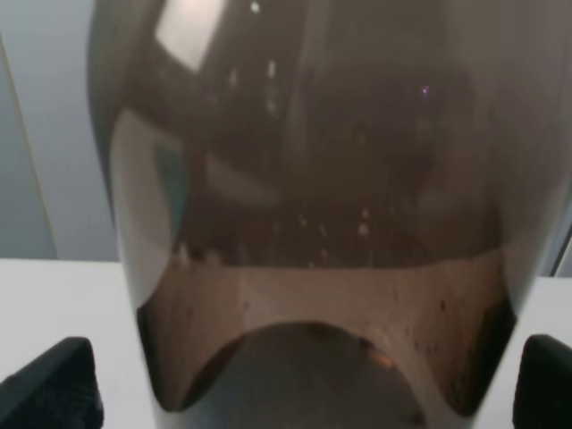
### Camera-to-point (39, 412) range in cm? Format: JSON
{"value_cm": 8.8}

### depth of point (71, 373)
Answer in cm. Format: JSON
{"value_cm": 9.9}

### How much is the distance from point (71, 373) to point (39, 412) in cm? Format: JSON
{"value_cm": 1.2}

### Estimate the distance from the camera to point (528, 382). Answer in cm. Format: JSON
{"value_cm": 10.1}

